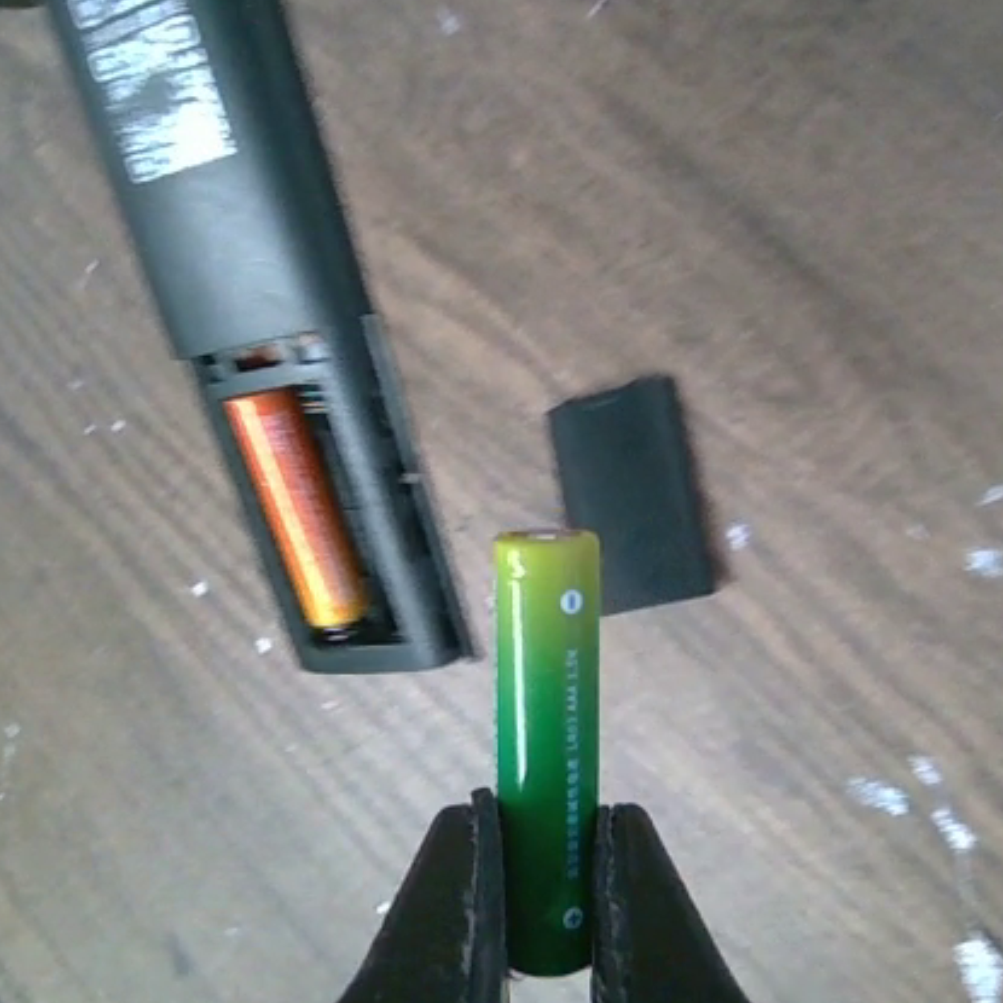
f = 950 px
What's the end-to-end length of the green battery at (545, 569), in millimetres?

42

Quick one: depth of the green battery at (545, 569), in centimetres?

8.6

